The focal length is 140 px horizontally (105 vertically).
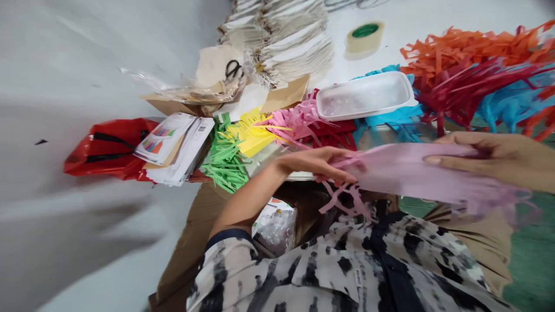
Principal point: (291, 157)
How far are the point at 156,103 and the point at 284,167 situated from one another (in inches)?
30.69

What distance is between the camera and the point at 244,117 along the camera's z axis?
0.540m

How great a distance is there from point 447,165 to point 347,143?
20.2cm

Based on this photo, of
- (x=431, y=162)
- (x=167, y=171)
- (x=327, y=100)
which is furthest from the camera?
(x=167, y=171)

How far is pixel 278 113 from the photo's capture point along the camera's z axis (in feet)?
1.410

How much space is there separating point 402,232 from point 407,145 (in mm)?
371

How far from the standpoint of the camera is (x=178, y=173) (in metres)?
0.497

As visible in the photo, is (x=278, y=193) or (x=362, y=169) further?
(x=278, y=193)

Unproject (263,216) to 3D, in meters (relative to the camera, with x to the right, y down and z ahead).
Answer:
(-0.182, 0.510, 0.886)

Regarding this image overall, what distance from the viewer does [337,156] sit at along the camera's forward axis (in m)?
0.246

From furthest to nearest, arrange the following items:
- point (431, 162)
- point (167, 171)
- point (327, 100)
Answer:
point (167, 171) > point (327, 100) > point (431, 162)

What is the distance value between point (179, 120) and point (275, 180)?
563mm

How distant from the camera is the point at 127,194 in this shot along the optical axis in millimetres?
610

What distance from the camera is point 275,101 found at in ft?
1.711

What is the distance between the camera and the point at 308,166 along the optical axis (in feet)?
0.773

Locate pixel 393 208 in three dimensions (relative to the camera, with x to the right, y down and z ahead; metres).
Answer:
(0.386, 0.262, 0.518)

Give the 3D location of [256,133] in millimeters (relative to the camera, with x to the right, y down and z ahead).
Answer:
(-113, -101, 445)

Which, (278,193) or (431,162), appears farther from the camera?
(278,193)

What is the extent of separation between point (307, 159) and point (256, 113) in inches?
15.77

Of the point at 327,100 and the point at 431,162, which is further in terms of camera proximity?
the point at 327,100

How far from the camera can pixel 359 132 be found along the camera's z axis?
363 millimetres

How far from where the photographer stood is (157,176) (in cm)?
54.0

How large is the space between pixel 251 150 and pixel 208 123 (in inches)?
11.01
